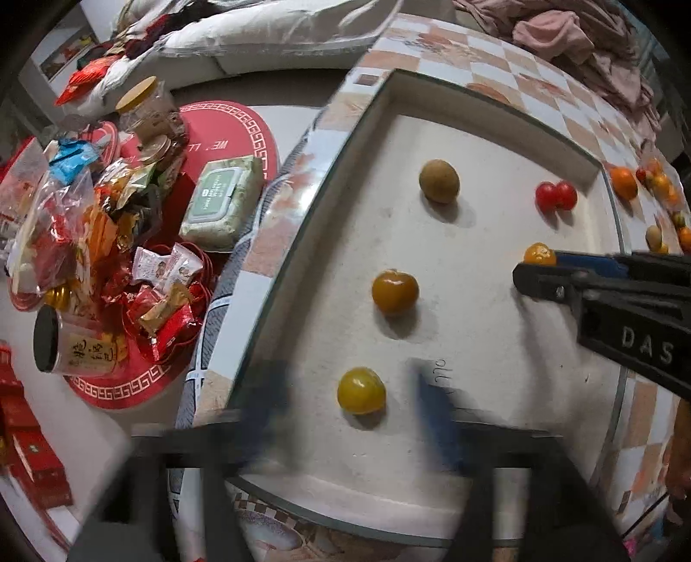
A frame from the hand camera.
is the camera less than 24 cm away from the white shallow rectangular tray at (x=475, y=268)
Yes

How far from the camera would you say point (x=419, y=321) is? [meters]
0.133 m.

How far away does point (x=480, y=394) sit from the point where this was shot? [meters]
Depth: 0.121 m.

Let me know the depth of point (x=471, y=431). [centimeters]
Point (x=471, y=431) sits about 6.8 cm away.

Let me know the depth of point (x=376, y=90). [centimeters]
Close to 14.4 cm.

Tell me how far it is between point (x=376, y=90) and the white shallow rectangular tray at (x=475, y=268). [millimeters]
~137 mm

